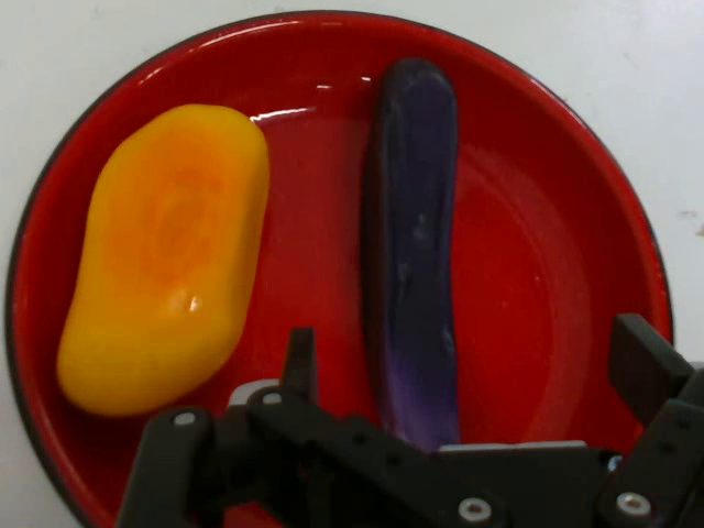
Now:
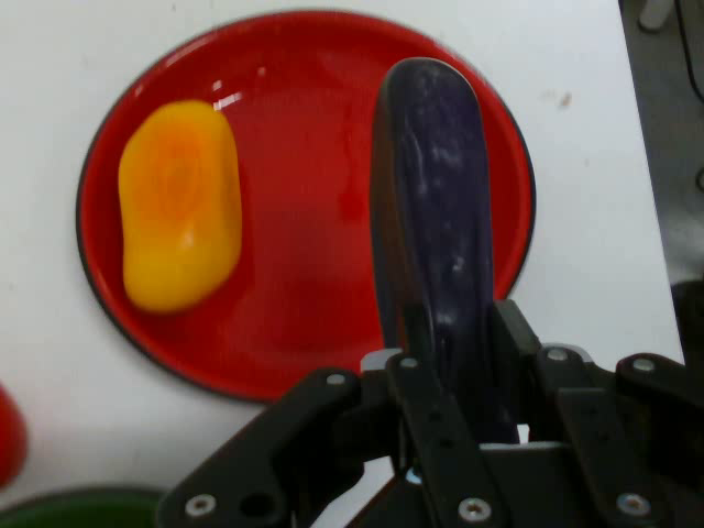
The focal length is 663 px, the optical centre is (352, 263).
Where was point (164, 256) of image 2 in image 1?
[128, 336]
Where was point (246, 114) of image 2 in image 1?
[292, 140]
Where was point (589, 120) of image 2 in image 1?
out of view
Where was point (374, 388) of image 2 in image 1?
on the gripper
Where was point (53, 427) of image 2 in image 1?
out of view
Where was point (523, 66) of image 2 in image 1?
[663, 167]
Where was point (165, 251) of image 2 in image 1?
[132, 328]
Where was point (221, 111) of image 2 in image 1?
[259, 127]
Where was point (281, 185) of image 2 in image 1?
[316, 249]
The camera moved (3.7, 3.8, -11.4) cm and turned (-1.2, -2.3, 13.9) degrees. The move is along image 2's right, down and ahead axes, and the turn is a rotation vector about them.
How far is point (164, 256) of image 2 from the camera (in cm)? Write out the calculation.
In image 1: (128, 336)
Lens distortion: small
Corrected for the turn = (128, 336) rotated by (1.2, 2.3, -13.9) degrees = (180, 369)
Disparity in y = 369 - 256 = 113 px
Pixels from centre = 369 - 263 = 106 px
Depth = (focal length * move down - pixels from centre * move ahead) / disparity = (663 * 3.8 - 106 * (-11.4)) / 113 = (2519.4 - (-1208.4)) / 113 = 3727.8 / 113 = 33.0 cm
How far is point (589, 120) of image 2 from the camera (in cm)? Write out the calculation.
In image 1: out of view, so can't triangulate
Depth: about 41.3 cm
